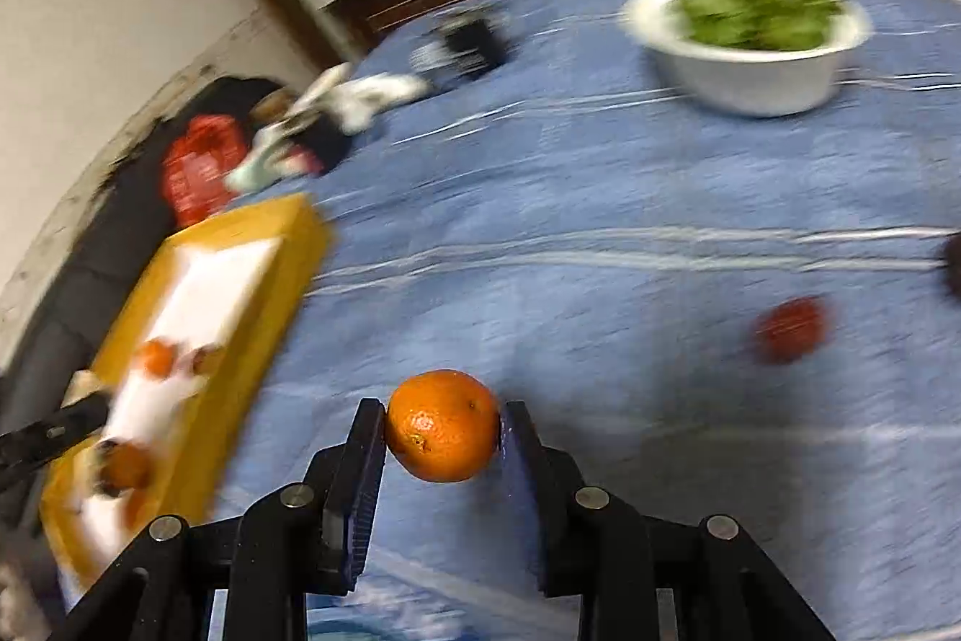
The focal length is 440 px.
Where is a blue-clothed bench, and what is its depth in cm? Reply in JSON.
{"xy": [589, 204], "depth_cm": 20.4}
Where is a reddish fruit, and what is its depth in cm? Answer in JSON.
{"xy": [792, 328], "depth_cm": 11.0}
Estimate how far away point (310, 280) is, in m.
0.29
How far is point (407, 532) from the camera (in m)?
0.15
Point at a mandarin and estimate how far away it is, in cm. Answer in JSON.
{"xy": [443, 425], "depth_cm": 11.5}
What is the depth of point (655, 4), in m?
0.21
